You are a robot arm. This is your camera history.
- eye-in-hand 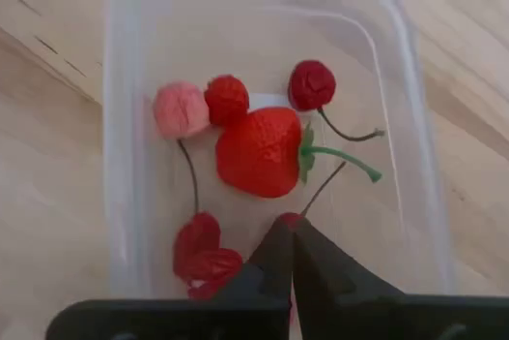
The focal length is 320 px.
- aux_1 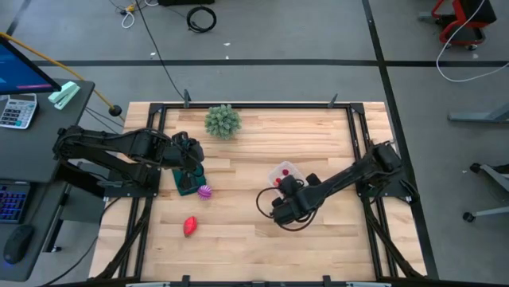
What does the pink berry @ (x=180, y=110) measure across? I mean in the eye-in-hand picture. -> 2.4cm.
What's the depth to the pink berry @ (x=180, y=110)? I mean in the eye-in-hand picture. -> 13.7cm.
